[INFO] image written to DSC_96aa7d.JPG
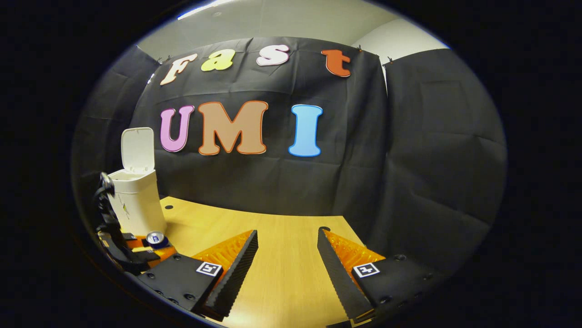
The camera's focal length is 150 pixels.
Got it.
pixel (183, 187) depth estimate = 70.3 cm
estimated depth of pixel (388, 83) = 62.5 cm
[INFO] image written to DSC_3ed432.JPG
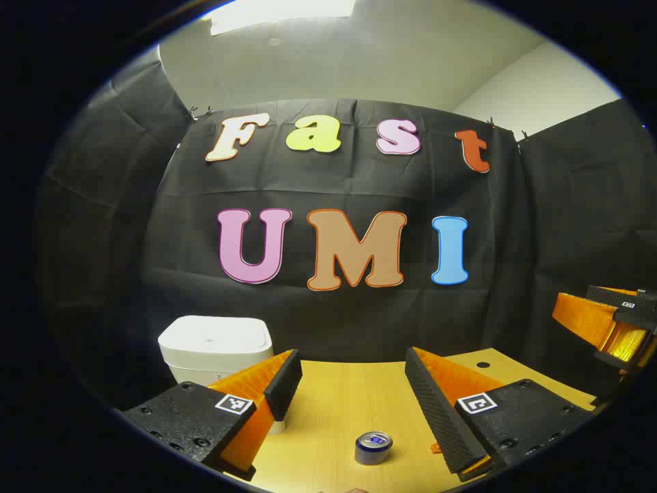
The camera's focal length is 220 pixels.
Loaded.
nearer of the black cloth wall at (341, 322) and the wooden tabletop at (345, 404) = the wooden tabletop
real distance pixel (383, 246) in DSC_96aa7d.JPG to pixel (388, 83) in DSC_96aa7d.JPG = 117.9 cm
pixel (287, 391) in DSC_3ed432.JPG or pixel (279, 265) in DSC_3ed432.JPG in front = pixel (287, 391) in DSC_3ed432.JPG
